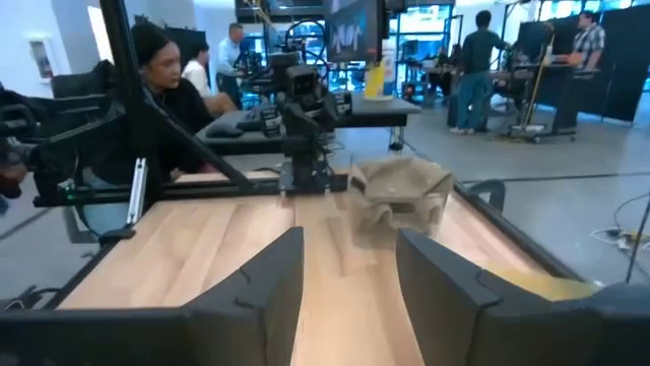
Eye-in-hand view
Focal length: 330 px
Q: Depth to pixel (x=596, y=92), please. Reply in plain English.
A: Somewhere near 440.0 centimetres.
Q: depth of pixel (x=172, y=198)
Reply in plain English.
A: Pixel (x=172, y=198) sits about 79.5 centimetres away.
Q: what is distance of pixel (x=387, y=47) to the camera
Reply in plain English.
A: Roughly 114.3 centimetres from the viewpoint.
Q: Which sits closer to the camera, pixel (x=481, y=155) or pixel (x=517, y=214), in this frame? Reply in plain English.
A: The nearer one is pixel (x=517, y=214).
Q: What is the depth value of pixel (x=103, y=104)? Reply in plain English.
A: Pixel (x=103, y=104) sits about 119.7 centimetres away.
